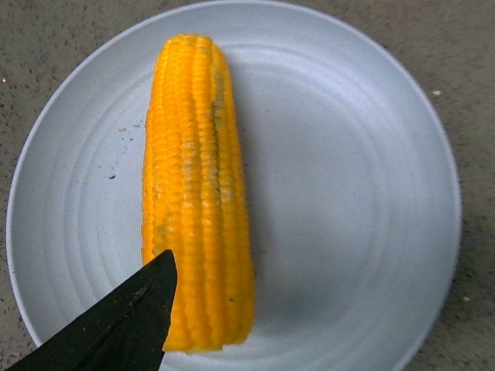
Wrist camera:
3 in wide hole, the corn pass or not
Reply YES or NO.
YES
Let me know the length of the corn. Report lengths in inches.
5.9
